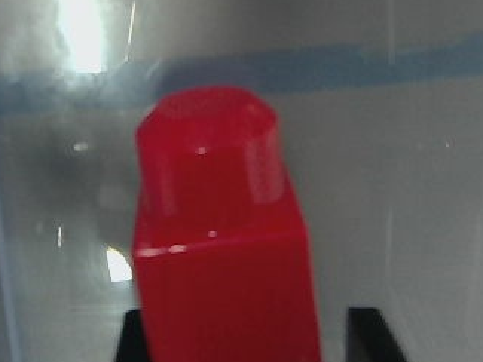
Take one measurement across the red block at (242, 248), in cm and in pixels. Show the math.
Real span ≈ 2.9 cm
Edges: (133, 261), (306, 241)
Span in pixels = √((306 - 133)² + (261 - 241)²) = 174 px
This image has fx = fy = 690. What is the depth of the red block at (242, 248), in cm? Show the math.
Depth = focal length · real span / span in pixels = 690 · 2.9 / 174 = 11.5 cm
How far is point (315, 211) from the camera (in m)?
0.158
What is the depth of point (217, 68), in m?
0.147
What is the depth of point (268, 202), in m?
0.121
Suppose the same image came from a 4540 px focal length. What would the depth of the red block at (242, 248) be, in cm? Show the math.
Depth = focal length · real span / span in pixels = 4540 · 2.9 / 174 = 75.7 cm
